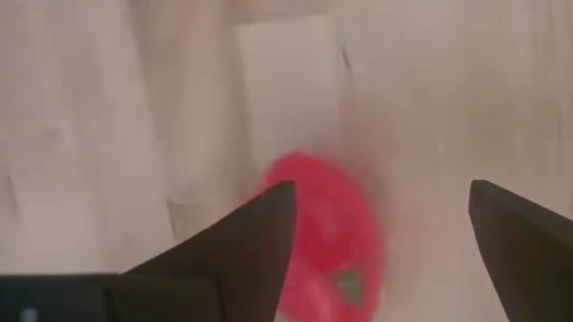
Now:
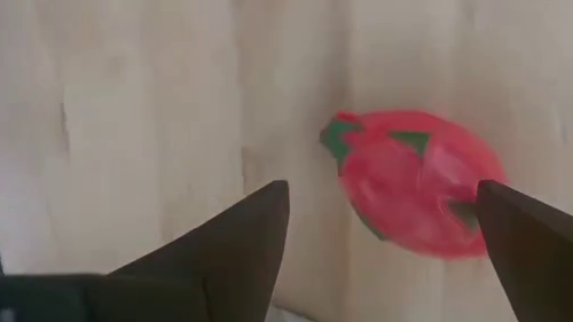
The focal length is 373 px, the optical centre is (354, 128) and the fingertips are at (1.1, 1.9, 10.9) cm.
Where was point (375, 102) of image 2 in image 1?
[275, 153]
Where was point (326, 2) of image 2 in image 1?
[222, 66]
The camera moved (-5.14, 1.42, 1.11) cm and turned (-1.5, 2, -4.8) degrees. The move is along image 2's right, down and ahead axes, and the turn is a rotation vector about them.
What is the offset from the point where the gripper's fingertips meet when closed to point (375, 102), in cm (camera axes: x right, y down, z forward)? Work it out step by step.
Match in image 1: (275, 153)
Lens distortion: small
Without the rotation = (275, 153) rotated by (1.5, -2, 4.8) degrees = (260, 136)
Shift in x = 260 − 375 = -115 px
Pixels from centre = 260 − 354 = -94 px
Depth = (focal length × move right − pixels from centre × move ahead) ÷ shift = (373 × (-5.14) − (-94) × 1.11) ÷ (-115) = (-1917.22 − (-104.34)) ÷ (-115) = -1812.88 ÷ (-115) = 15.8 cm
Right of the camera = (x − centre x) × depth ÷ focal length = (375 − 354) × 15.8 ÷ 373 = 0.9 cm
Down from the camera = (y − centre y) × depth ÷ focal length = (102 − 128) × 15.8 ÷ 373 = -1.1 cm
Offset = (right, down, depth) − fingertips = (0.9, -1.1, 15.8) − (1.1, 1.9, 10.9) = (-0.2, -3.0, 4.9) cm
Between the fingers? no
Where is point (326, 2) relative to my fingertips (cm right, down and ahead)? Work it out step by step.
Match in image 1: (222, 66)
Lens distortion: small
Without the rotation = (222, 66) rotated by (1.5, -2, 4.8) degrees = (213, 43)
Shift in x = 213 − 326 = -113 px
Pixels from centre = 213 − 354 = -141 px
Depth = (focal length × move right − pixels from centre × move ahead) ÷ shift = (373 × (-5.14) − (-141) × 1.11) ÷ (-113) = (-1917.22 − (-156.51)) ÷ (-113) = -1760.71 ÷ (-113) = 15.6 cm
Right of the camera = (x − centre x) × depth ÷ focal length = (326 − 354) × 15.6 ÷ 373 = -1.2 cm
Down from the camera = (y − centre y) × depth ÷ focal length = (2 − 128) × 15.6 ÷ 373 = -5.3 cm
Offset = (right, down, depth) − fingertips = (-1.2, -5.3, 15.6) − (1.1, 1.9, 10.9) = (-2.3, -7.2, 4.7) cm
Between the fingers? no
